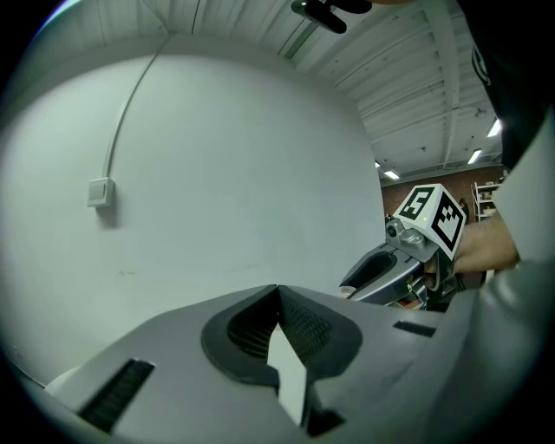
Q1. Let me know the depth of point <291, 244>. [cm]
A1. 57.4

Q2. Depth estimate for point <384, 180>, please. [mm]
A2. 3907

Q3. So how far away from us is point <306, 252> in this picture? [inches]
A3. 24.1

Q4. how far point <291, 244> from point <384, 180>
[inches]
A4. 211.0

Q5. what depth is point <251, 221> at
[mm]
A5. 491

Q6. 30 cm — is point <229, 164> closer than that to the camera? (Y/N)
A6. N

